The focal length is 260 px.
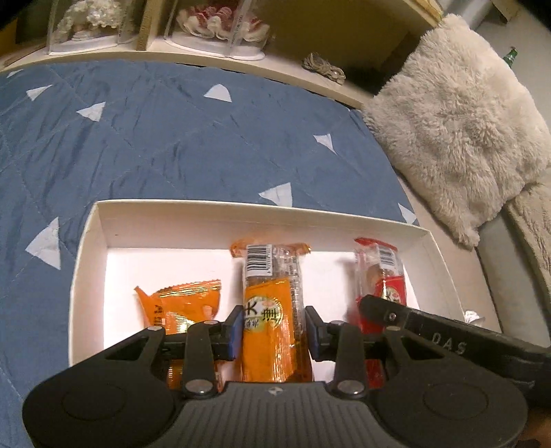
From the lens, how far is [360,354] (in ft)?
0.253

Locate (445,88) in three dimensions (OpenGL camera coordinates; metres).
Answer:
(0.290, 0.277, -0.298)

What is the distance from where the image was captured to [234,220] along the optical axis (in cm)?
17.7

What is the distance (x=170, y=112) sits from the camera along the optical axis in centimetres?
24.1

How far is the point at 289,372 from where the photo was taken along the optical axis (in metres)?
0.119

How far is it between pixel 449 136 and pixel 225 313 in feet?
1.416

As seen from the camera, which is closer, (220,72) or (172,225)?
(172,225)

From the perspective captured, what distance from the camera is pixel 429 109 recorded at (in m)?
0.330

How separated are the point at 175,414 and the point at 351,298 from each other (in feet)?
0.672

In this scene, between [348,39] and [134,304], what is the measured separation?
0.799m

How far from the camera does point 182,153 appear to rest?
0.224 m

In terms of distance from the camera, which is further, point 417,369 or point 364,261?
point 364,261

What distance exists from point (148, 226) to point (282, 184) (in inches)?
5.75

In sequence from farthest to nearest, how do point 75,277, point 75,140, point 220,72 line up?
point 220,72 → point 75,140 → point 75,277

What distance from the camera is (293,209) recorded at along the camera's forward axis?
0.186m

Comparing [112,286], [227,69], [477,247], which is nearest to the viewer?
[112,286]

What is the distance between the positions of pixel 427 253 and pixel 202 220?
24.9 centimetres

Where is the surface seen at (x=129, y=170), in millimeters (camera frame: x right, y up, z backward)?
(-128, 71, -191)

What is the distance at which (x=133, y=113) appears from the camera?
0.219 meters

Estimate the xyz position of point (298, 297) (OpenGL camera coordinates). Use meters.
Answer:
(0.013, -0.025, -0.141)

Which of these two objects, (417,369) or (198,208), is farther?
(198,208)

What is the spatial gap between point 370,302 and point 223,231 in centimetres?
11.9

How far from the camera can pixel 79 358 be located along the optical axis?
92 millimetres
